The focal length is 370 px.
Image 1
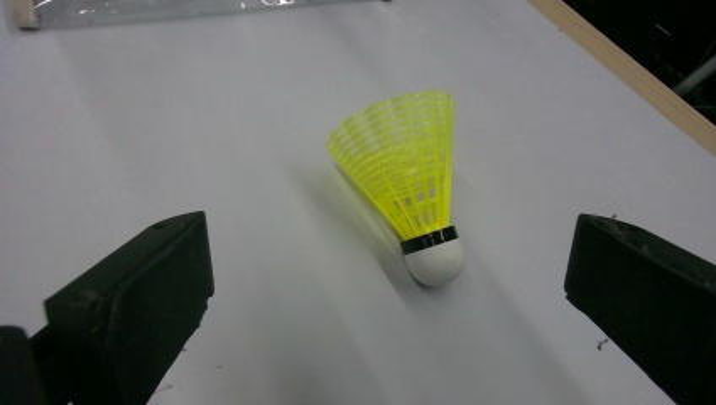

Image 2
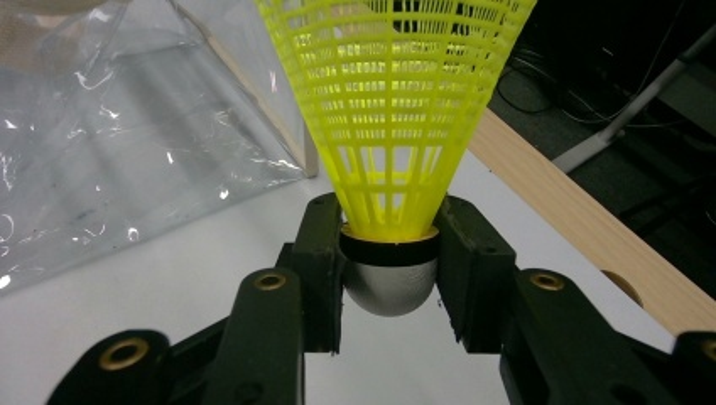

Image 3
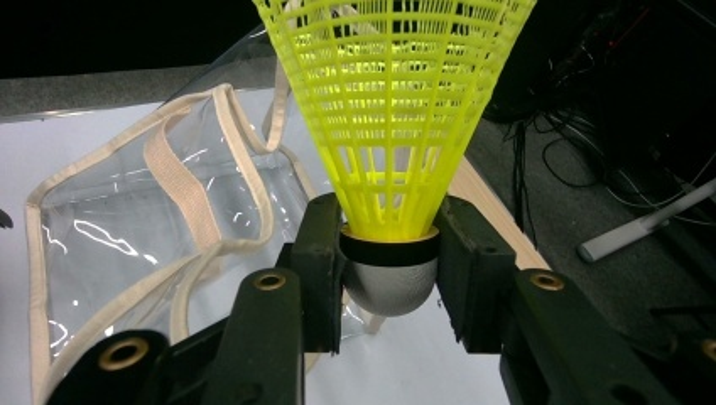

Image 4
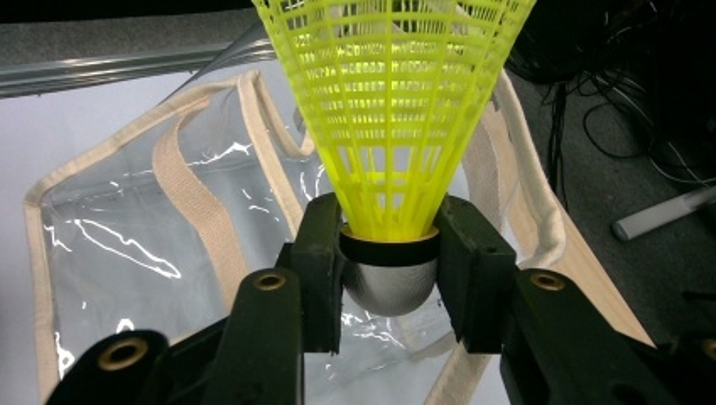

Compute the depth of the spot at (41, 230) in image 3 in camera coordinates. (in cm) 31
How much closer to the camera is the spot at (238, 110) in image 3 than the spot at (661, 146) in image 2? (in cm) 117
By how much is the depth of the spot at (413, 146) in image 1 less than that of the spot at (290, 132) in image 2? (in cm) 16
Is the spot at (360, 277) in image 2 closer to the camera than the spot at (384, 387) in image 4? yes
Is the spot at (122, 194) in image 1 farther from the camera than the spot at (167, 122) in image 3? no
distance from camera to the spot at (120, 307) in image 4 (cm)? 27
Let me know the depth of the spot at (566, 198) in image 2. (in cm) 36
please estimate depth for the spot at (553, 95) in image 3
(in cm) 157
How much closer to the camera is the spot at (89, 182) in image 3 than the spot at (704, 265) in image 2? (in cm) 83
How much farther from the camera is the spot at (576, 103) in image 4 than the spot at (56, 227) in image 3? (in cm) 110
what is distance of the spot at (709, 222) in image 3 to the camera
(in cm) 129
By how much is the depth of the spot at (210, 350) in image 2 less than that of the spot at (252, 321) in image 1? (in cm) 8
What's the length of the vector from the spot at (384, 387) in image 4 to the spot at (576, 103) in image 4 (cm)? 151
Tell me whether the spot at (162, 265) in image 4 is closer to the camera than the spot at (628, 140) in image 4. yes
